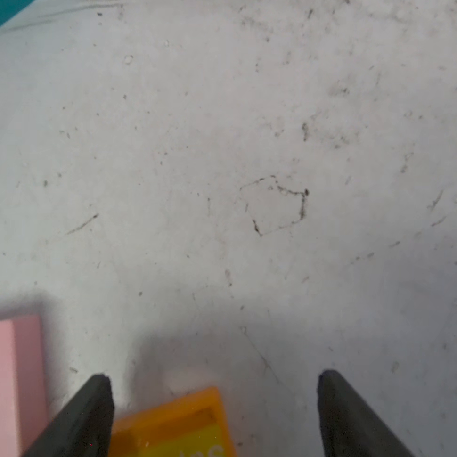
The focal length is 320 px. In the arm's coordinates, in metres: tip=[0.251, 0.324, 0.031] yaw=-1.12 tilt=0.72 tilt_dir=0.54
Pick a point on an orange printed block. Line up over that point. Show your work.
Orange printed block: pixel (172, 447)
Spot straight below the gripper: (212, 376)
Gap right in the image ≈ -0.010 m
Gap up in the image ≈ -0.014 m
Image right, in the arm's axes = (cos(yaw), sin(yaw)) = (cos(-1.12), sin(-1.12)) = (0.436, -0.900)
Image up, in the arm's axes = (-sin(yaw), cos(yaw)) = (0.900, 0.436)
Move = gap right × image right + gap up × image up = -0.010 × (0.436, -0.900) + (-0.014) × (0.900, 0.436) = (-0.017, 0.003) m
New position = tip + move = (0.251, 0.324) + (-0.017, 0.003) = (0.234, 0.327) m
Distance to move = √((-0.017)² + 0.003²) = 0.017 m
Already lined up (within 0.02 m)? 0.017 < 0.02, so yes
